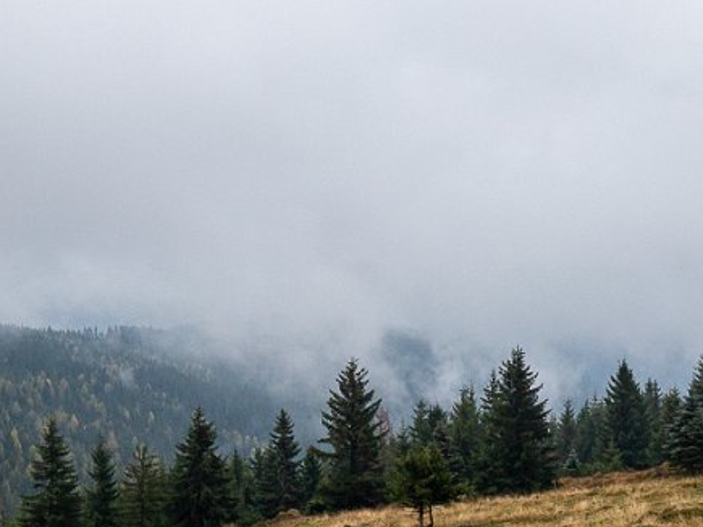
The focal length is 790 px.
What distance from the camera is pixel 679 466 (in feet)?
221

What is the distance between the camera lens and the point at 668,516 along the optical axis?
2585 cm

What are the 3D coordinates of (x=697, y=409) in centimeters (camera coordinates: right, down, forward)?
(2812, 1260, 6846)

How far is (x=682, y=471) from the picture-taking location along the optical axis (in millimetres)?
64887

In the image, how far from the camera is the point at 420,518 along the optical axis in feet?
94.5

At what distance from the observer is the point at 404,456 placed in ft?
102

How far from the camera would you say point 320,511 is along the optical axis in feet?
235

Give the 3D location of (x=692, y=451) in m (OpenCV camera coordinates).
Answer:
(27.69, 16.03, 67.94)

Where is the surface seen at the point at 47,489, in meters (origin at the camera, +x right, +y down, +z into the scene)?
(-30.13, 22.50, 73.17)

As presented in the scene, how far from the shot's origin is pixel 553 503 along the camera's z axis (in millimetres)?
37882

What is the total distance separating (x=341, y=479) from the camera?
67.2 metres

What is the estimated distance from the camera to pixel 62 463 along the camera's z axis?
73.7 m

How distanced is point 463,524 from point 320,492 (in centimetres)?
3725
